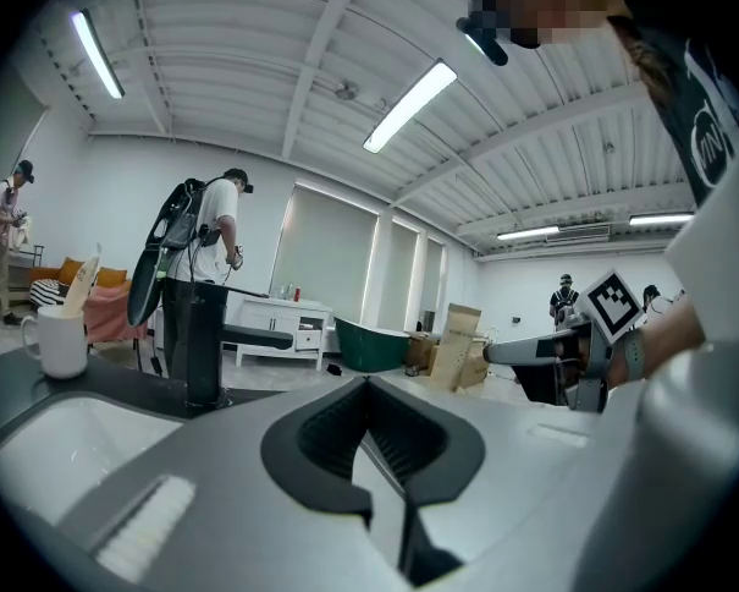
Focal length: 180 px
1. Depth reading at pixel (518, 196) (meters)? No need to be exact. Answer in JSON.
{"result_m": 2.4}
2. Give me the depth of pixel (436, 204). Measure in meters. No need to be exact. Answer in JSON.
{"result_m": 3.3}
3. From the camera, how far is pixel (340, 317) (meters)? No need to be exact. Answer in JSON.
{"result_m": 3.1}
4. I'm wondering how far pixel (353, 345) is from pixel (518, 196). Measure in meters. No need to be exact. Answer in JSON.
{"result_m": 3.6}
5. Which lies at a shorter distance from the camera: pixel (246, 335) or pixel (390, 158)? Answer in JSON.
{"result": "pixel (246, 335)"}
6. Please report the distance between the lens and pixel (353, 345). Measure in meters. No need to be exact. Answer in JSON.
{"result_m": 2.5}
7. Report the point-to-point distance between pixel (308, 347) and pixel (390, 158). Measure in meters. No need to be exact. Answer in JSON.
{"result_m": 2.9}
8. Where along the depth axis is pixel (308, 347), counting from the camera (meters)? No need to be exact. Answer in JSON.
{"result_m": 2.2}
